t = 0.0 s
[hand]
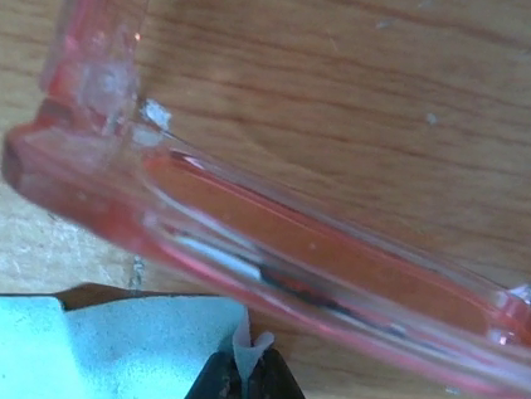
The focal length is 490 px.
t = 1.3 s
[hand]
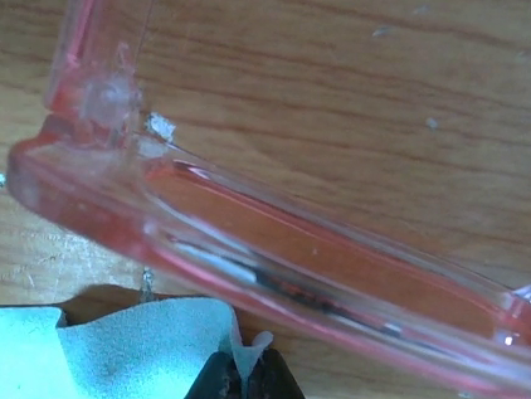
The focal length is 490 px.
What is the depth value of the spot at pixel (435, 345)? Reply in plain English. Close to 9.0 centimetres.
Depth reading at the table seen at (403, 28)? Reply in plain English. Maybe 7.2 centimetres.
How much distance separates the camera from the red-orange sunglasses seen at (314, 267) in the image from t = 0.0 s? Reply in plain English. Roughly 8.7 centimetres from the viewpoint.
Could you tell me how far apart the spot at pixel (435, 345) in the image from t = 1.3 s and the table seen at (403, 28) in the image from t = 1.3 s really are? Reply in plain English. 5.5 centimetres or so.
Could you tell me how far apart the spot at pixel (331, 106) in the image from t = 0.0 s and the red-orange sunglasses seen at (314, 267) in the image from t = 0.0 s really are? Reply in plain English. The distance is about 2.8 centimetres.
